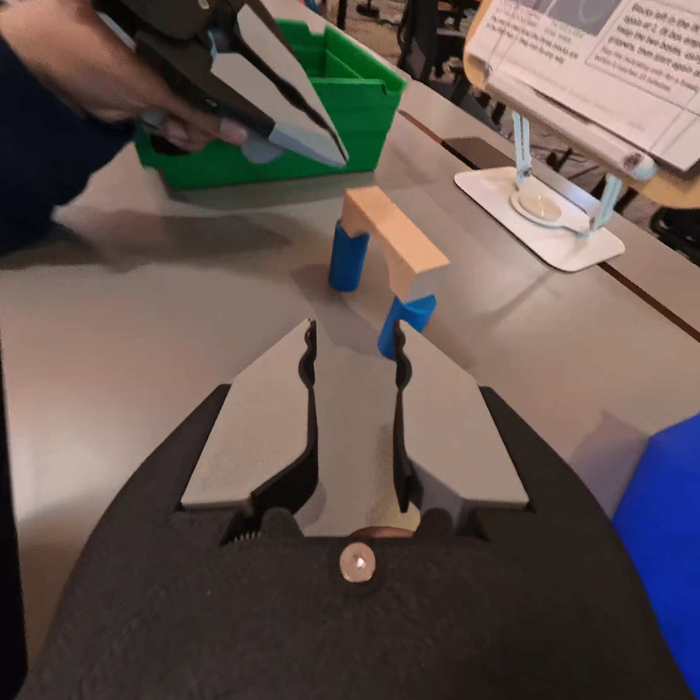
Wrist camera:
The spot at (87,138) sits 221 mm from the camera.
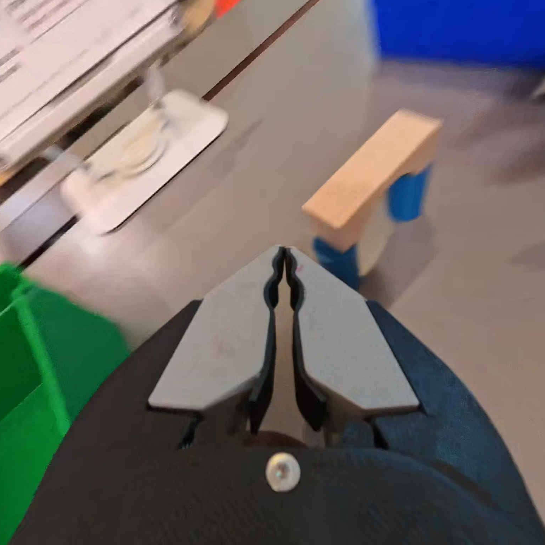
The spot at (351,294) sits 97 mm from the camera.
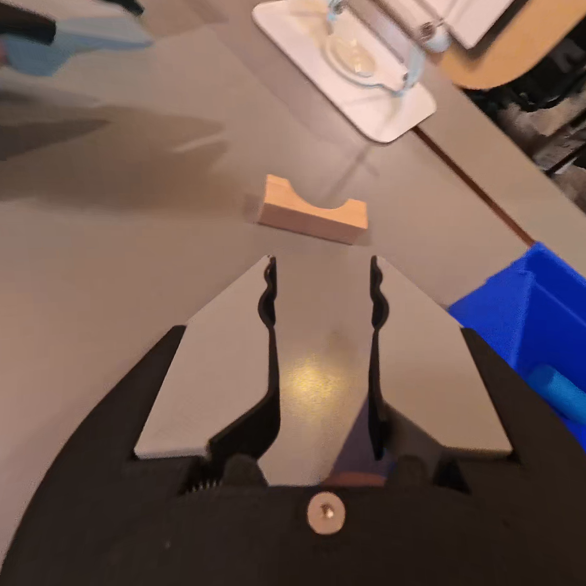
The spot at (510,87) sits 1477 mm from the camera.
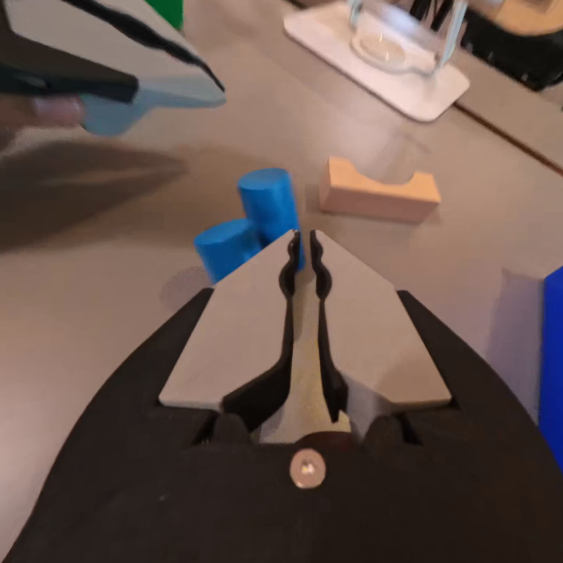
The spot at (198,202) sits 221 mm from the camera.
